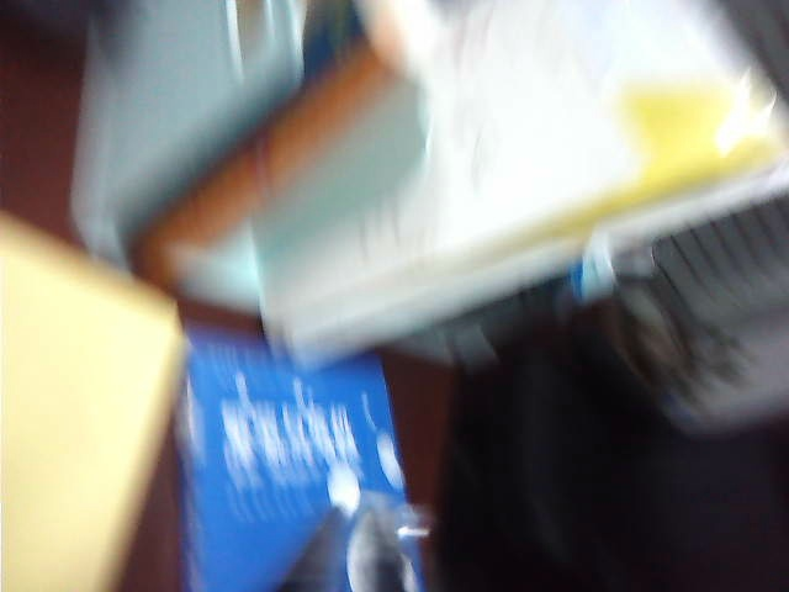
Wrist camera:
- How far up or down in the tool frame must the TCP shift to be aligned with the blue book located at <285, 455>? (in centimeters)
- Go 16.5 cm down.
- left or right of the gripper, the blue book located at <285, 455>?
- Going by the photo, left.
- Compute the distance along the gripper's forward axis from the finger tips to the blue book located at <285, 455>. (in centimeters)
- About 18.1 cm along the axis.
